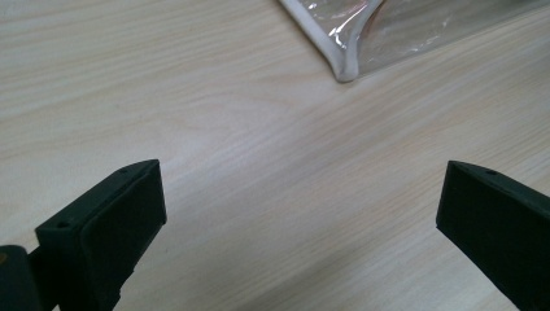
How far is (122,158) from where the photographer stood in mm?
141

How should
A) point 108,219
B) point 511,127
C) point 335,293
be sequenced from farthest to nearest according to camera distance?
point 511,127 > point 335,293 > point 108,219

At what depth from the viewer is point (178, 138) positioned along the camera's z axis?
149 mm

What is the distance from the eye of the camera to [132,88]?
0.530 ft

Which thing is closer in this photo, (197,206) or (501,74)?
(197,206)

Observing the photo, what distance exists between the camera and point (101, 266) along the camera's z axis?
60mm

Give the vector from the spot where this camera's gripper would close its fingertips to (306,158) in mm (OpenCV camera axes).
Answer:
(7, -6, 34)

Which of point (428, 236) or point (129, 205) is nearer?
point (129, 205)

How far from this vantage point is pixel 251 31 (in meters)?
0.189

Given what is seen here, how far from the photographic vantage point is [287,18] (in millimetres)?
197

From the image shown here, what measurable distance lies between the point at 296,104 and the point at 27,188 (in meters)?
0.141

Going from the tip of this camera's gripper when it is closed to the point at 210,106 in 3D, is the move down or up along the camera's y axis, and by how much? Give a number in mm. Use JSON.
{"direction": "up", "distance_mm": 35}

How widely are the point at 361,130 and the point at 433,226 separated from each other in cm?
6.1

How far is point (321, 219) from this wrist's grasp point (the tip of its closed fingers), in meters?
0.033

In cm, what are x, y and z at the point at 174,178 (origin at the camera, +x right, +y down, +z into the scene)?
(-5.0, 1.1, 13.9)

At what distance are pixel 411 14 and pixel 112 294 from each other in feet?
0.782

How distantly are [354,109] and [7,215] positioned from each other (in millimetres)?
180

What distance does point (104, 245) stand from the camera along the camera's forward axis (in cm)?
6.1

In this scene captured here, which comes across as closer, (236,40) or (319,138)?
(319,138)

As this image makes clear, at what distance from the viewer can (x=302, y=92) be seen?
168 mm

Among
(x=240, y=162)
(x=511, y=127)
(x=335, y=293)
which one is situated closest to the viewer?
(x=335, y=293)

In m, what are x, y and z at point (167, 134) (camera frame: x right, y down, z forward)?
(-0.057, -0.011, 0.149)

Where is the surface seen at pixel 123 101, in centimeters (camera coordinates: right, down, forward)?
(-8.5, -3.0, 15.7)

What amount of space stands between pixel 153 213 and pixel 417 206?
121mm

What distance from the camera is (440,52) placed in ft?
0.627

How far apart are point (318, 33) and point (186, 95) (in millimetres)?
98

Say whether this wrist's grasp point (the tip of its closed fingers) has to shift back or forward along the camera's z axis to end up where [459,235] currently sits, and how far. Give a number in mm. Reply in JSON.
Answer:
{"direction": "back", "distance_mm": 34}
